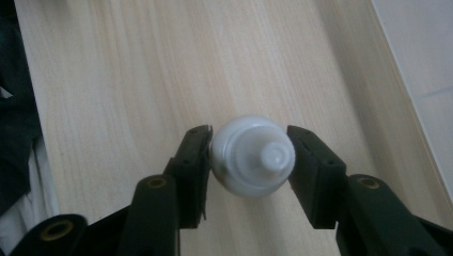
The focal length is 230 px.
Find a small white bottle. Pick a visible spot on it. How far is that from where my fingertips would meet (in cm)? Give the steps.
Where the fingertips would meet: at (244, 141), depth ≈ 11.2 cm
Small white bottle: at (253, 156), depth ≈ 7.8 cm
Ahead = object depth - fingertip depth = 7.8 - 11.2 = -3.4 cm
Right of the fingertips ≈ 0.0 cm
Down from the fingertips ≈ 0.3 cm
Total distance = √(ahead² + right² + down²) = √((-3.4)² + 0.0² + 0.3²) = 3.4 cm
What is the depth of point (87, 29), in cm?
13.8
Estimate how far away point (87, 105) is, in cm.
13.4
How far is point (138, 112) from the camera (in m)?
0.134
